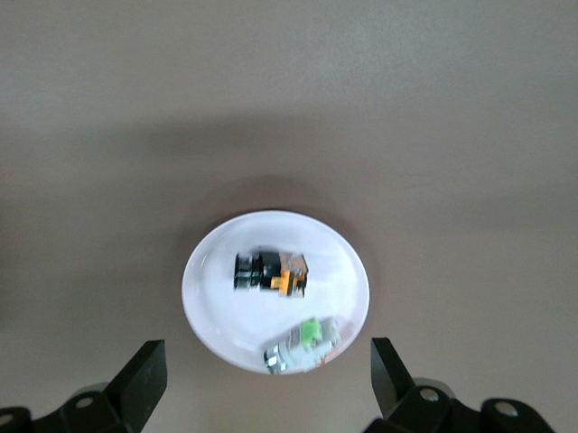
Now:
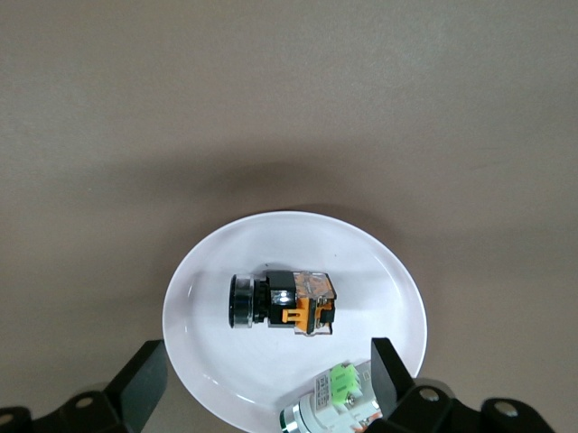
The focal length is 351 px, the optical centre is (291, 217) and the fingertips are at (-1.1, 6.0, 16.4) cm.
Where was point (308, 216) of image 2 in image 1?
[292, 215]
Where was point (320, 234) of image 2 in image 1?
[299, 228]
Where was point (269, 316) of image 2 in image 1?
[261, 283]
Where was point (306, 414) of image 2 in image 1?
[283, 352]
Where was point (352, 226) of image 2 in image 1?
[322, 224]
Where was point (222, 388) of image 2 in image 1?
[223, 335]
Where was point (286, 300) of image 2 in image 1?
[274, 273]
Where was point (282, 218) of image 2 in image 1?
[273, 215]
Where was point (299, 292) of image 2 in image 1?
[283, 268]
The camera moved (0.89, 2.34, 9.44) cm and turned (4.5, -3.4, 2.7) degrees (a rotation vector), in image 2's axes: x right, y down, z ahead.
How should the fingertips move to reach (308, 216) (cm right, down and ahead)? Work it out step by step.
Same point in image 1: (292, 215)
Lens distortion: small
Corrected for the turn = (292, 215) rotated by (-4.5, 3.4, -2.7) degrees = (313, 242)
Disparity in y = 242 - 216 = 26 px
Pixels from centre = 242 - 217 = 25 px
Depth = (focal length * move down - pixels from centre * move ahead) / disparity = (351 * 2.34 - 25 * 9.44) / 26 = (821.34 - 236) / 26 = 585.34 / 26 = 22.5 cm
Right of the camera = (x - centre x) * depth / focal length = (308 - 291) * 22.5 / 351 = 1.1 cm
Down from the camera = (y - centre y) * depth / focal length = (216 - 217) * 22.5 / 351 = -0.1 cm
Offset = (right, down, depth) - fingertips = (1.1, -0.1, 22.5) - (-1.1, 6.0, 16.4) = (2.2, -6.1, 6.1) cm
Between the fingers? no
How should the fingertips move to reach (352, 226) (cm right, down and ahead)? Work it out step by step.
Same point in image 1: (322, 224)
Lens distortion: small
Corrected for the turn = (322, 224) rotated by (-4.5, 3.4, -2.7) degrees = (344, 250)
Disparity in y = 250 - 226 = 24 px
Pixels from centre = 250 - 217 = 33 px
Depth = (focal length * move down - pixels from centre * move ahead) / disparity = (351 * 2.34 - 33 * 9.44) / 24 = (821.34 - 311.52) / 24 = 509.82 / 24 = 21.2 cm
Right of the camera = (x - centre x) * depth / focal length = (352 - 291) * 21.2 / 351 = 3.7 cm
Down from the camera = (y - centre y) * depth / focal length = (226 - 217) * 21.2 / 351 = 0.5 cm
Offset = (right, down, depth) - fingertips = (3.7, 0.5, 21.2) - (-1.1, 6.0, 16.4) = (4.8, -5.5, 4.8) cm
Between the fingers? no
